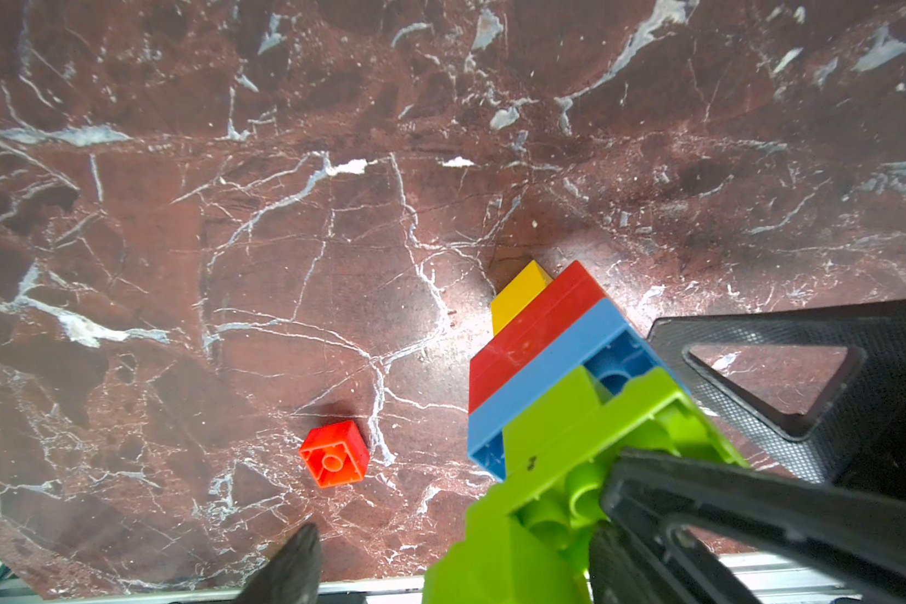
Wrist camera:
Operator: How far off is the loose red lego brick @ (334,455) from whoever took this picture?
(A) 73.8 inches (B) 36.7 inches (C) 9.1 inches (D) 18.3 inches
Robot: (C)
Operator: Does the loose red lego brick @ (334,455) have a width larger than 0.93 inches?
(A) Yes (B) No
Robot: (A)
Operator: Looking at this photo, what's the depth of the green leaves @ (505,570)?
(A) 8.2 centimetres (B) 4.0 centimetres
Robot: (A)
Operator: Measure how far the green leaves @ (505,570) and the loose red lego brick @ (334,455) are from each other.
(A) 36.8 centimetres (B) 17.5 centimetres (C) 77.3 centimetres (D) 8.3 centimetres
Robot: (B)
